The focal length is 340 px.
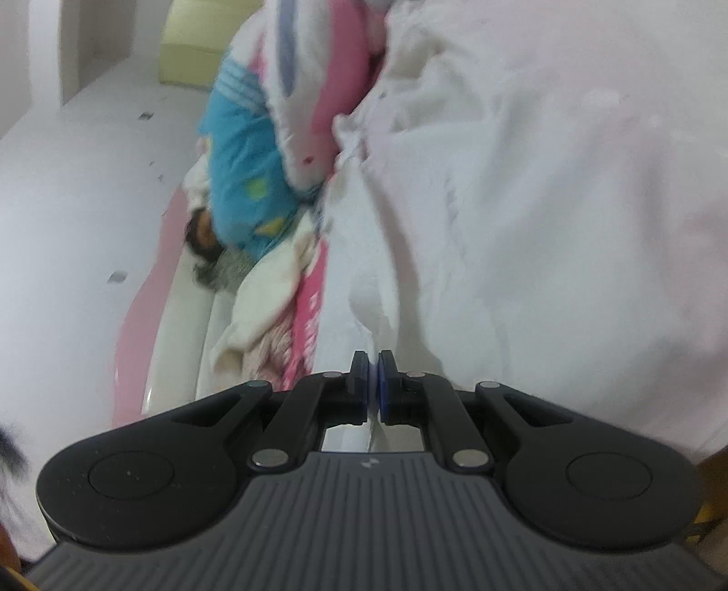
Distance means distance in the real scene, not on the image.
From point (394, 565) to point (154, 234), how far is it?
174.3 cm

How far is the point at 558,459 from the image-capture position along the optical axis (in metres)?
0.052

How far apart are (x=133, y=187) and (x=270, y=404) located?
196.1 cm

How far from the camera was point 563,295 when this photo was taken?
130 mm

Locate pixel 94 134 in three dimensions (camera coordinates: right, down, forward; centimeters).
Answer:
(-178.6, -96.5, 150.8)

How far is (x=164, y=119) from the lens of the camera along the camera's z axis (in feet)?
5.965

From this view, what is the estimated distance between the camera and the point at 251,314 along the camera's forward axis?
78.1 centimetres

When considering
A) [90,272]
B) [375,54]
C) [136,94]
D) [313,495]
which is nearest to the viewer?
[313,495]

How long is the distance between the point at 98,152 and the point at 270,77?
1776 mm

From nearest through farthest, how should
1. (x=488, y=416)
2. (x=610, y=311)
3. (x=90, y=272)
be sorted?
(x=488, y=416)
(x=610, y=311)
(x=90, y=272)

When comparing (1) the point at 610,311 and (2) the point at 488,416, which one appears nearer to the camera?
(2) the point at 488,416

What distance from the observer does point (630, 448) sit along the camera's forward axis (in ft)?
0.164

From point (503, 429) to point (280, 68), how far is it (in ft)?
2.152

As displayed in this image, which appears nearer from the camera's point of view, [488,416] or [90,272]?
[488,416]

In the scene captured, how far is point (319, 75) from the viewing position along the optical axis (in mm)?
529

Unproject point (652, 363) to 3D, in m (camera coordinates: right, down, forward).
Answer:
(0.098, 0.028, 0.086)

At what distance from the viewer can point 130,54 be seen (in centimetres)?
197.2

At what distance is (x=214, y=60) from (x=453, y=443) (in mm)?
2741

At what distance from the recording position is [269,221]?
0.787 metres

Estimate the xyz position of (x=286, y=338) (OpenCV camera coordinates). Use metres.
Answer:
(-0.182, 0.120, 0.720)

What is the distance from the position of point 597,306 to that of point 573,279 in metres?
0.017

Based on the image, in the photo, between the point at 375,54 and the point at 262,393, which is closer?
the point at 262,393

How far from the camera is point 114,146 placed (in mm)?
1540
